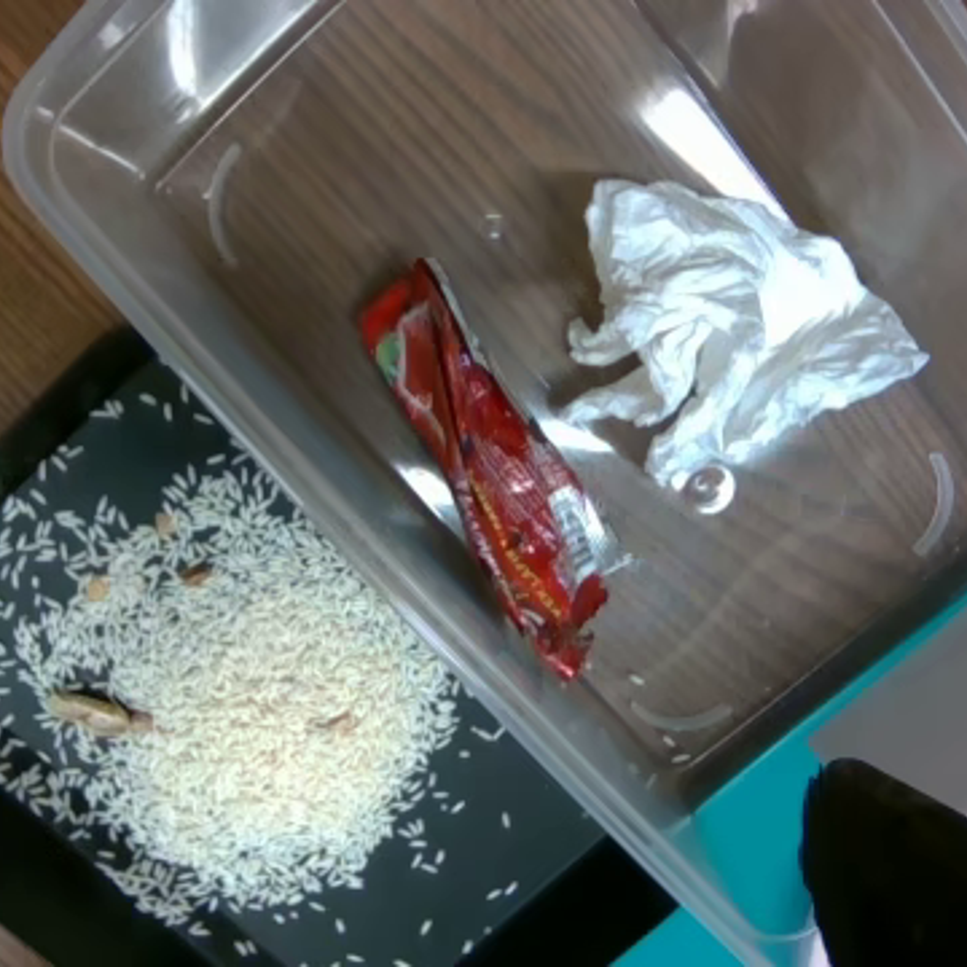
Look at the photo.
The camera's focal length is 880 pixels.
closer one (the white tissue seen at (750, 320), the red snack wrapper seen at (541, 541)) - The white tissue
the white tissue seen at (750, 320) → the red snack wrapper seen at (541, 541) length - 9.2 cm
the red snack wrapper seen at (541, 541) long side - 13.1 cm
